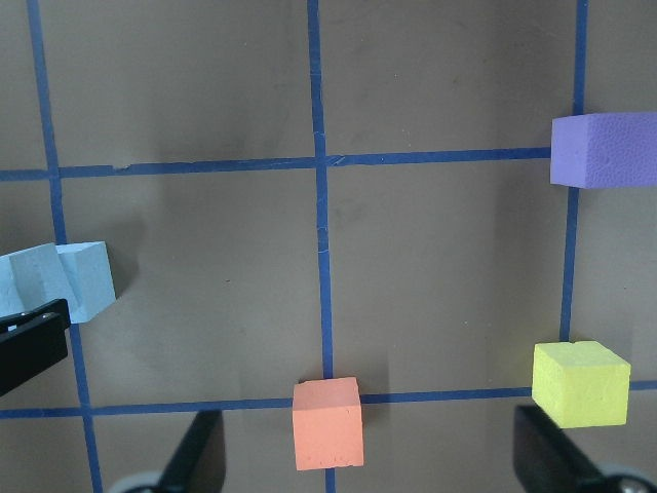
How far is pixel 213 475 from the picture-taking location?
13.3 centimetres

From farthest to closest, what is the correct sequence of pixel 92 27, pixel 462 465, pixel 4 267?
pixel 462 465 > pixel 92 27 > pixel 4 267

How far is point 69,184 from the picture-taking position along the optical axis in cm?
43.8

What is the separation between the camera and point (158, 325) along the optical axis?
1.525ft

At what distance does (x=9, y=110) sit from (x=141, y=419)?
31.7 cm

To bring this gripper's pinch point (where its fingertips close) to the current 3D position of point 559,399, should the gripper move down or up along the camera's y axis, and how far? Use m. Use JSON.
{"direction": "down", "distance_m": 0.079}

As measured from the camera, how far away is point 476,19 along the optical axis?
0.418m

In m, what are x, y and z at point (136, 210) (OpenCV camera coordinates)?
(-0.181, -0.034, 0.444)

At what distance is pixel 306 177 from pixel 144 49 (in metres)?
0.179

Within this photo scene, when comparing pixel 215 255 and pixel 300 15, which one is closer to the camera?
pixel 300 15

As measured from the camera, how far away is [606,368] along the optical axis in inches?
16.45

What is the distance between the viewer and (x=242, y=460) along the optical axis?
1.618ft

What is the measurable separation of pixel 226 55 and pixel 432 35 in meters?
0.182

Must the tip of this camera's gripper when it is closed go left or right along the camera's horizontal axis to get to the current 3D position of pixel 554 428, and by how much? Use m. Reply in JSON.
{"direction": "right", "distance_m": 0.048}

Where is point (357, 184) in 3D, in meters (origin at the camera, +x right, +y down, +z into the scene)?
(0.025, -0.058, 0.443)

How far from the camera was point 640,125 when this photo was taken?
0.376 meters

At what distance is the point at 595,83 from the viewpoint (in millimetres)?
430

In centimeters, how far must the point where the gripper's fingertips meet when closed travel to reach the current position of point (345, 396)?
28.9

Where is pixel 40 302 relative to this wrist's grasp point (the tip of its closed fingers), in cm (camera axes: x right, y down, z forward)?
(-23.2, -1.5, 20.1)

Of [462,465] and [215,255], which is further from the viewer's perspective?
[462,465]

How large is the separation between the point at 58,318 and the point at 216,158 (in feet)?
0.661

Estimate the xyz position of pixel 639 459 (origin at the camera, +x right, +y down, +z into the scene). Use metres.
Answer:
(0.326, 0.226, 0.501)

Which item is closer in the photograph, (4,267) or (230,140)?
(4,267)

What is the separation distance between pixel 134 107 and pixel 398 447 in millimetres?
418

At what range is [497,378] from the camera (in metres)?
0.481

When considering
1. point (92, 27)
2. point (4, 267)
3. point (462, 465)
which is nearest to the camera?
point (4, 267)

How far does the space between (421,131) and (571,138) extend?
0.126m
